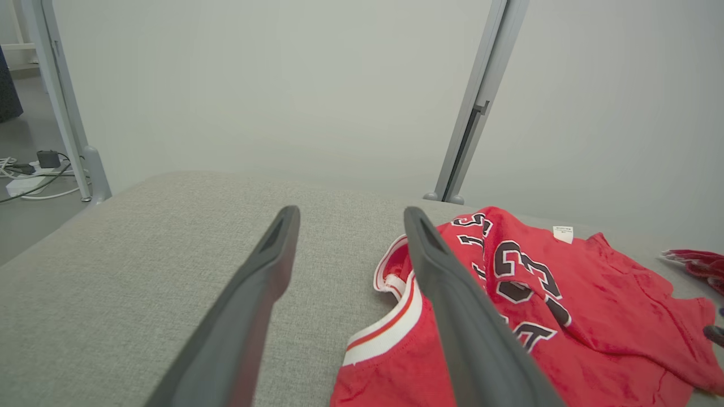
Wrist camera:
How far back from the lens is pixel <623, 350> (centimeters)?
22.2 cm
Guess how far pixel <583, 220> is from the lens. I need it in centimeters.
78.7 cm
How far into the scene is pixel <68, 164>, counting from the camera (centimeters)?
104.1 cm
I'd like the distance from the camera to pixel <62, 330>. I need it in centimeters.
19.9 cm
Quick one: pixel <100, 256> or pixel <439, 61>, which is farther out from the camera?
pixel <439, 61>
